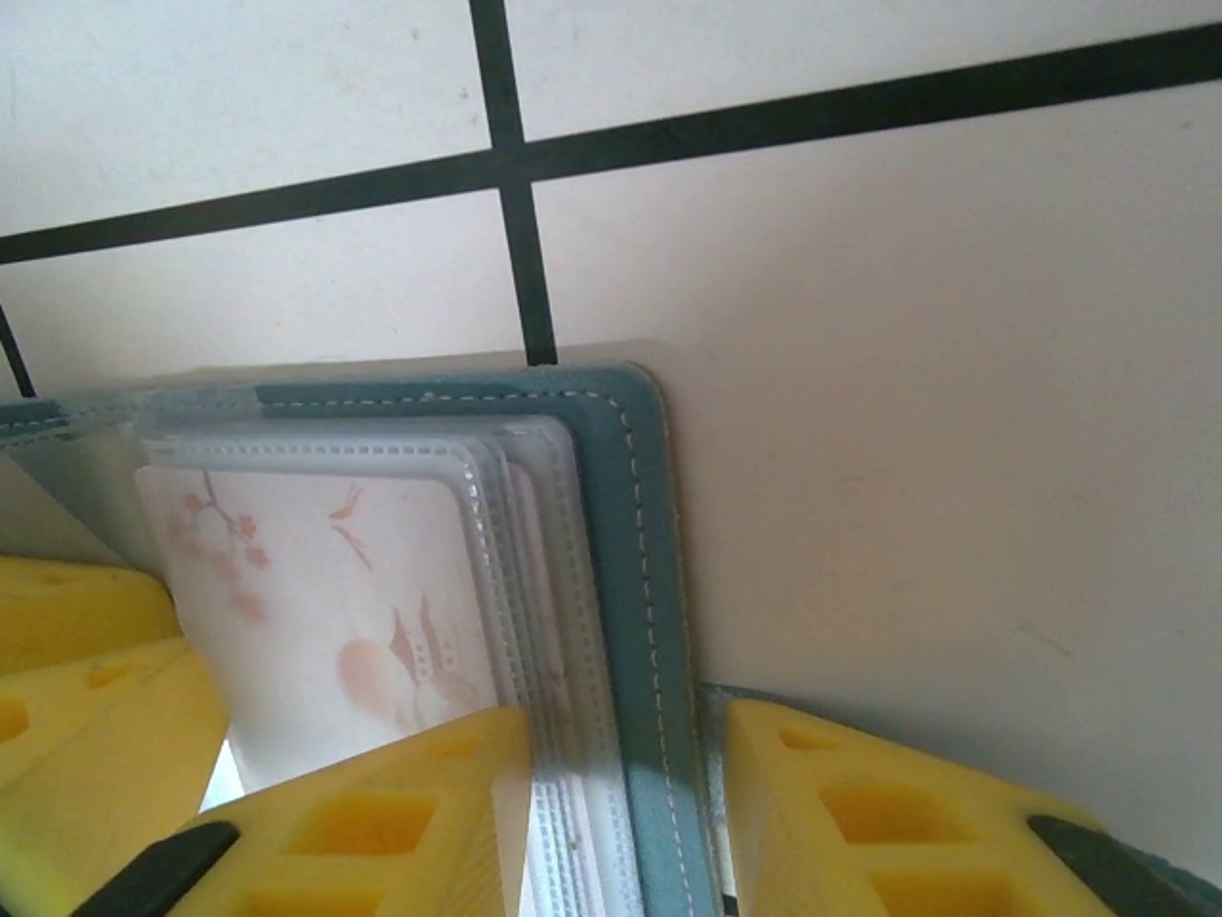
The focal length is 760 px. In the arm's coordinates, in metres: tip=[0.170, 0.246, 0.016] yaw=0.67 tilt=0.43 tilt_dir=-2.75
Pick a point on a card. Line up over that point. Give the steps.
Card: pixel (325, 612)
Going straight down, the gripper lands at: (627, 745)
Gap right in the image ≈ -0.041 m
Gap up in the image ≈ 0.012 m
Image right, in the arm's axes = (cos(yaw), sin(yaw)) = (cos(0.67), sin(0.67)) = (0.784, 0.621)
Image up, in the arm's axes = (-sin(yaw), cos(yaw)) = (-0.621, 0.784)
Move = gap right × image right + gap up × image up = -0.041 × (0.784, 0.621) + 0.012 × (-0.621, 0.784) = (-0.040, -0.016) m
New position = tip + move = (0.170, 0.246) + (-0.040, -0.016) = (0.130, 0.230) m
Length of the move = √((-0.040)² + (-0.016)²) = 0.043 m
Lined up before moving (within 0.02 m)? 0.043 ≥ 0.02, so no
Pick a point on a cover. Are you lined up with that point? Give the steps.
Cover: pixel (631, 574)
Going straight down, the gripper lands at: (627, 745)
Gap right in the image ≈ 0.000 m
Gap up in the image ≈ 0.023 m
Image right, in the arm's axes = (cos(yaw), sin(yaw)) = (cos(0.67), sin(0.67)) = (0.784, 0.621)
Image up, in the arm's axes = (-sin(yaw), cos(yaw)) = (-0.621, 0.784)
Move = gap right × image right + gap up × image up = 0.000 × (0.784, 0.621) + 0.023 × (-0.621, 0.784) = (-0.014, 0.018) m
New position = tip + move = (0.170, 0.246) + (-0.014, 0.018) = (0.156, 0.264) m
Length of the move = √((-0.014)² + 0.018²) = 0.023 m
Lined up (within 0.02 m)? 0.023 ≥ 0.02, so no
